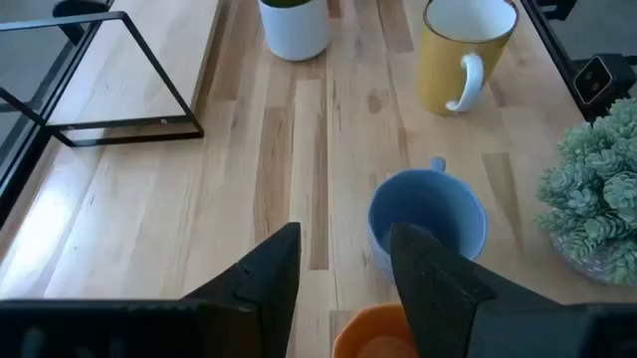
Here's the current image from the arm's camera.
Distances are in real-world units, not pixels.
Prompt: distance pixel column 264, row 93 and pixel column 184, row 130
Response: 12 centimetres

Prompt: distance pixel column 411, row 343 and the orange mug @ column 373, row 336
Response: 3 centimetres

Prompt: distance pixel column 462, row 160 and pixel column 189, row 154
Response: 34 centimetres

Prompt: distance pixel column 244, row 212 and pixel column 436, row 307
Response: 32 centimetres

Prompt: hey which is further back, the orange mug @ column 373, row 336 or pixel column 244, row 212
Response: pixel column 244, row 212

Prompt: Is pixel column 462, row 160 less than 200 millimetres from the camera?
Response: nope

